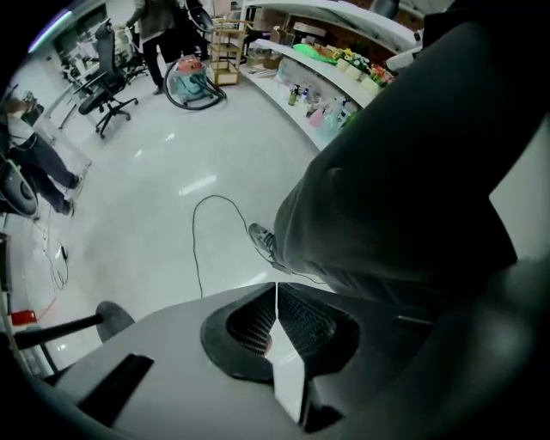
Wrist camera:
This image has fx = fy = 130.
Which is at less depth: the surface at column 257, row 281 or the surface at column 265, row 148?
The surface at column 257, row 281
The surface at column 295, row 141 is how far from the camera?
112.7 cm
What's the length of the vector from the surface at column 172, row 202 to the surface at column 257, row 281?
74.0 cm
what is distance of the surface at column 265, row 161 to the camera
97.2 cm
